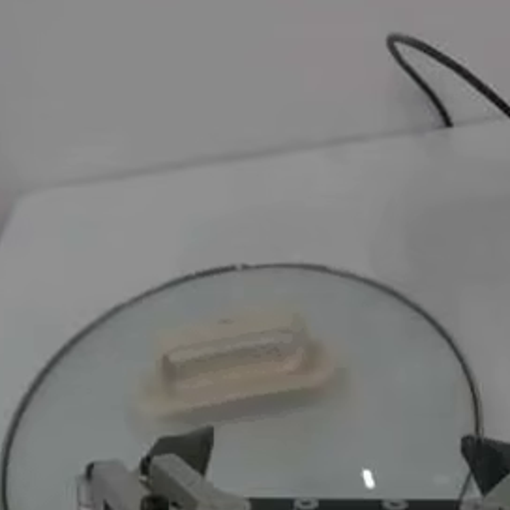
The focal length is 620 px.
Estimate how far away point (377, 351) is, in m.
0.397
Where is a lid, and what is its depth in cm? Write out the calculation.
Pixel: (285, 353)
Edge pixels: (0, 495), (453, 342)
Apparent size = √((453 - 0)² + (495 - 342)²) = 478 px
Actual size ≈ 28.1 cm
Distance = focal length · actual size / apparent size = 620 · 28.1 / 478 = 36.4 cm
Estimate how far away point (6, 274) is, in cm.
50.9
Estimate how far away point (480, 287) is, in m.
0.447
